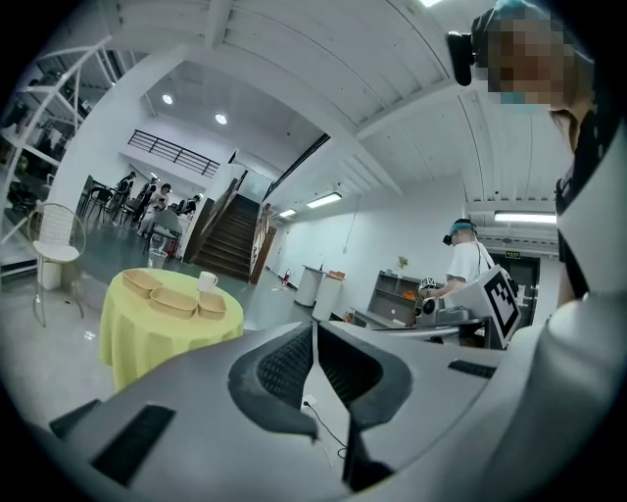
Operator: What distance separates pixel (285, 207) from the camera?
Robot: 537.6 cm
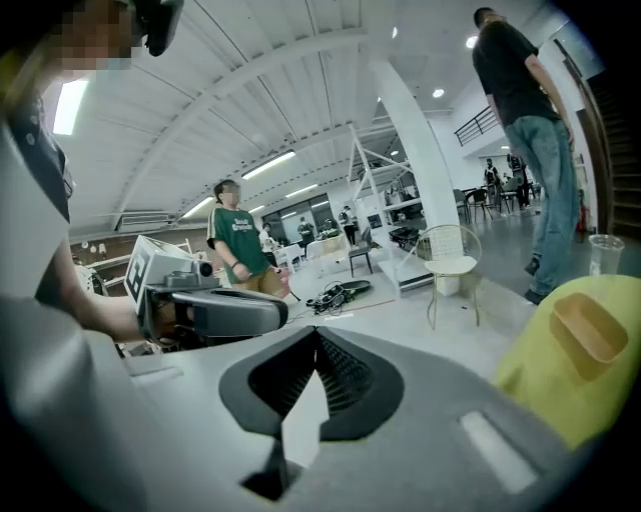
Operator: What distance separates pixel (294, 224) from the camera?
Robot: 492.7 cm
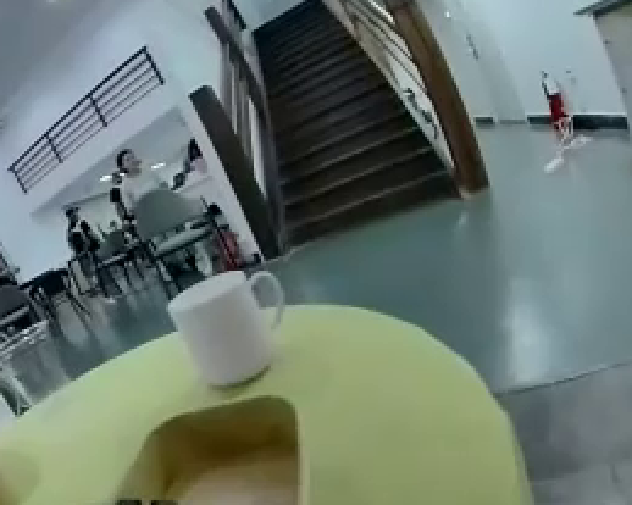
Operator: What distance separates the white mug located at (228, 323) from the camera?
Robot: 32.3 cm
